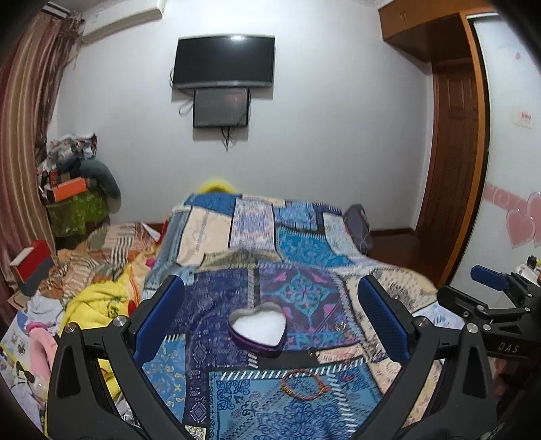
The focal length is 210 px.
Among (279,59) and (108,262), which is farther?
(279,59)

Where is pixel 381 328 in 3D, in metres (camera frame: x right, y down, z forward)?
(0.055, 0.055, 0.082)

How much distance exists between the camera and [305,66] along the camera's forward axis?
1295mm

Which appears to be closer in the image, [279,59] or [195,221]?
[195,221]

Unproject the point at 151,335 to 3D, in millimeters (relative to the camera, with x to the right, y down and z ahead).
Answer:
(-54, 52, 71)

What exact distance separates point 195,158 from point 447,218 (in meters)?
2.305

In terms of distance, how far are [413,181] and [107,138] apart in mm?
2969

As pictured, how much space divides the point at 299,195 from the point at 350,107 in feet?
2.889

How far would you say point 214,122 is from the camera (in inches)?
51.45

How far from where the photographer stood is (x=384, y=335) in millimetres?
78

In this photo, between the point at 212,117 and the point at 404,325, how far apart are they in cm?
150.9

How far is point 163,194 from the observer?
1.503 meters

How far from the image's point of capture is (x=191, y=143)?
140.3 cm

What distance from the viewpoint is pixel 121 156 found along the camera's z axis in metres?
1.310

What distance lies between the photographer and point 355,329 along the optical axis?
0.343 metres

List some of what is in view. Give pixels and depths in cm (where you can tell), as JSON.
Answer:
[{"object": "red beaded bracelet", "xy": [304, 384]}, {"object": "small ring", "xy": [340, 326]}, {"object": "purple heart-shaped box", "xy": [259, 330], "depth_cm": 30.1}, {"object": "yellow blanket", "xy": [98, 305]}, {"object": "patchwork bedspread", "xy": [298, 250], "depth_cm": 74.2}, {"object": "wooden door", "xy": [453, 162]}]

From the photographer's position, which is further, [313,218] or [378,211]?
[378,211]

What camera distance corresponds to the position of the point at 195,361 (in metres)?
0.266
